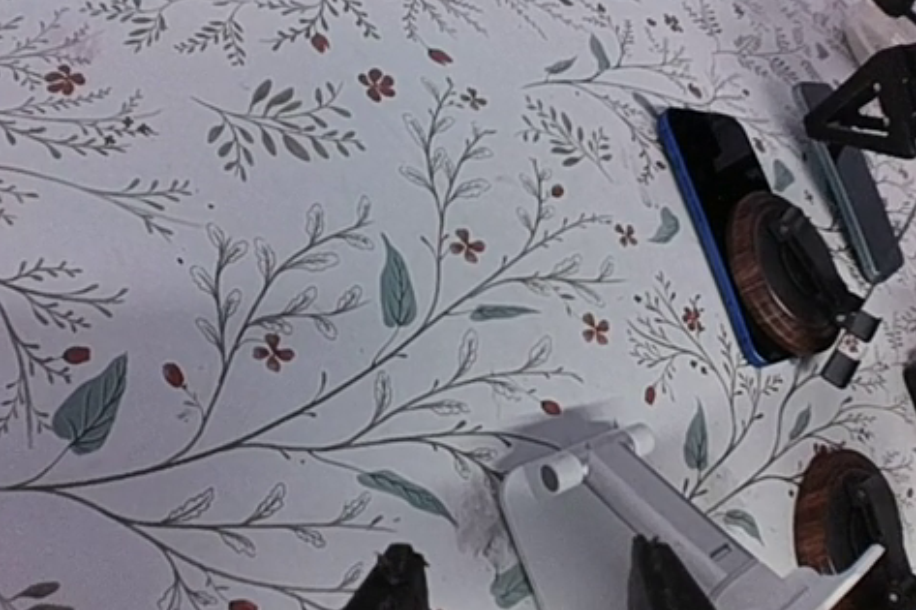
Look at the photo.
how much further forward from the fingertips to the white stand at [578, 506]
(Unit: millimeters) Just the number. 92
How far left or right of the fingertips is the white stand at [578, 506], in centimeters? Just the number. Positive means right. +1.7
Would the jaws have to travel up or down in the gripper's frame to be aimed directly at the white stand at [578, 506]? down
